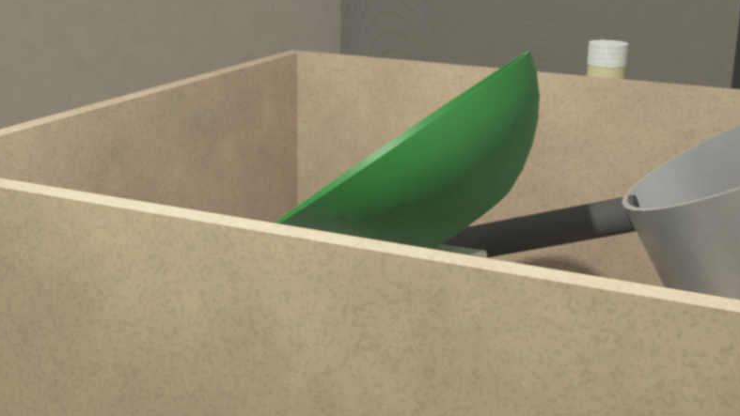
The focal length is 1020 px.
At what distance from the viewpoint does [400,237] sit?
473mm

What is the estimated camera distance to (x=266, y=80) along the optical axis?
29.77 inches

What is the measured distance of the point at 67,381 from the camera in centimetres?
44.3

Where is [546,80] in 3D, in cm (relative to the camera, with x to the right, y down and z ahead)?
(12.5, -9.0, 71.8)

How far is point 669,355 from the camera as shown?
327mm

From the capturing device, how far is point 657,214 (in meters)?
0.540

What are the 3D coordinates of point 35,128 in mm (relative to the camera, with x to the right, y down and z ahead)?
(-177, -42, 538)

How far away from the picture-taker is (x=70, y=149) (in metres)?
0.566

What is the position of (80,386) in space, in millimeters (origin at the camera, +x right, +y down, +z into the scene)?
(-125, 77, 440)

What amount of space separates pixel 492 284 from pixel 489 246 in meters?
0.290

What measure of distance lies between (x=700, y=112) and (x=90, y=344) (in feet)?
1.440

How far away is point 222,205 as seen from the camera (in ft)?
2.373

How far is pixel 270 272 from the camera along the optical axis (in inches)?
15.08

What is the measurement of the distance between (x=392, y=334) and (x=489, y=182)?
13.0 centimetres

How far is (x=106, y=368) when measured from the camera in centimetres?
43.1

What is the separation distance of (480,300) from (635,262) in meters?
0.407
